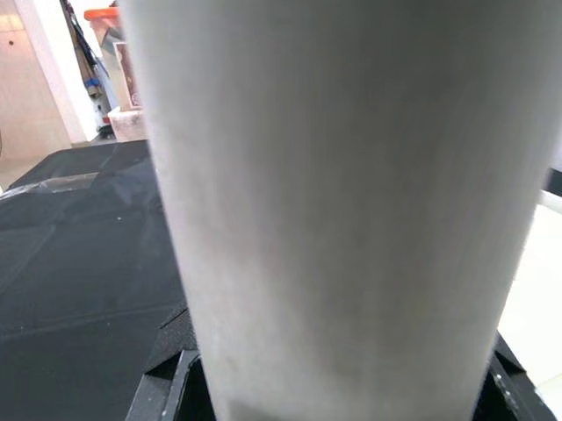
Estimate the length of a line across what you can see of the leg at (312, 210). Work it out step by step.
Actual span ≈ 5.3 cm
Edges: (164, 210), (534, 210)
Span in the image = 534 − 164 = 370 px
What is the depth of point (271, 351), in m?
0.055
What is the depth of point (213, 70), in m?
0.040
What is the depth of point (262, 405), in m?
0.059
